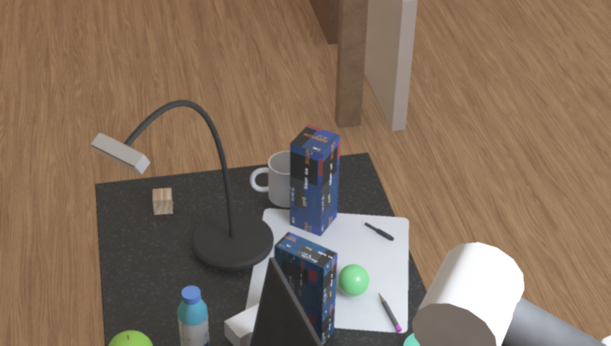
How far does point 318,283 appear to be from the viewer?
1.56 meters

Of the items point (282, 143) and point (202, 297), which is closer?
point (202, 297)

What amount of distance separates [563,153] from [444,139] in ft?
1.37

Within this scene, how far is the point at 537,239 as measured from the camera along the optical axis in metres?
3.14

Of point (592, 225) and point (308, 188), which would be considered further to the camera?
point (592, 225)

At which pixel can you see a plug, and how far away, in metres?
(380, 232), 1.857 metres

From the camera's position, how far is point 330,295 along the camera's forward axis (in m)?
1.60

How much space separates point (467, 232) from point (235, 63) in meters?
1.28

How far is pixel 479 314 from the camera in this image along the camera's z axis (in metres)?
1.15

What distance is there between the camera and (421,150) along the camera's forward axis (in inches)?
137.71

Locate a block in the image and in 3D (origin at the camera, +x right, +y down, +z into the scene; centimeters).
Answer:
[162,201], at (-27.3, 5.4, 188.5)

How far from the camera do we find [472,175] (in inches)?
133.42

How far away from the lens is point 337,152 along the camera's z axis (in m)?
1.80

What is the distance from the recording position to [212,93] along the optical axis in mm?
3763

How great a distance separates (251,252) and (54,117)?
203.3cm

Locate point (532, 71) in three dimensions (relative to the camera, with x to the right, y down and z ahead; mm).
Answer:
(902, -402, 3915)

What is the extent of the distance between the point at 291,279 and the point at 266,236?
0.25 m

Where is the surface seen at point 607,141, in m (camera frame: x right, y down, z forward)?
(1.087, -0.113, 3.554)
